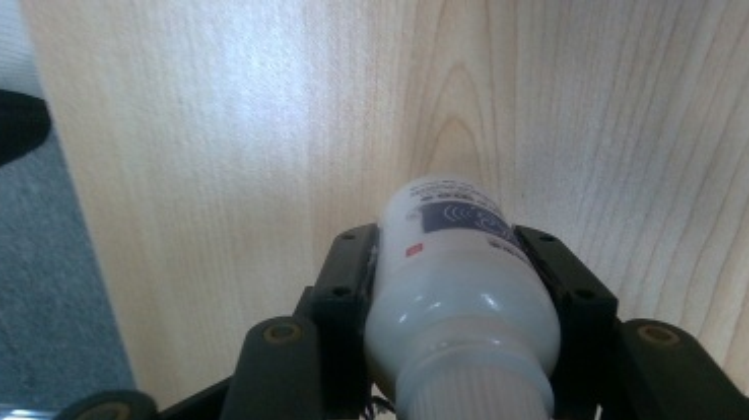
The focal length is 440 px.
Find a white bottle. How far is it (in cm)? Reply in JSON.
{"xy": [461, 335], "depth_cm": 6.6}
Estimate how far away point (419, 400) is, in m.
0.06
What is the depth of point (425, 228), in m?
0.08
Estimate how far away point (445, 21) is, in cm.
12.3
